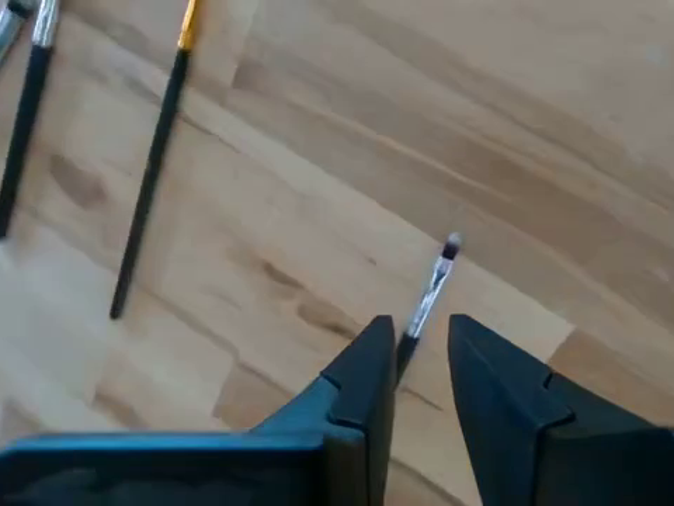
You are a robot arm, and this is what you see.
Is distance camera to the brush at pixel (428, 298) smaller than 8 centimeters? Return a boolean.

False

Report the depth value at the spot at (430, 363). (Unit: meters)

0.161 meters.

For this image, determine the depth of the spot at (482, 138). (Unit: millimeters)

133 millimeters.

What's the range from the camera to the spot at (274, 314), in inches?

7.3 inches.

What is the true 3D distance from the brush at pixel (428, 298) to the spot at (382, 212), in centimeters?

3.3 centimeters.

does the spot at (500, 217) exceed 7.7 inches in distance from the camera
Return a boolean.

False

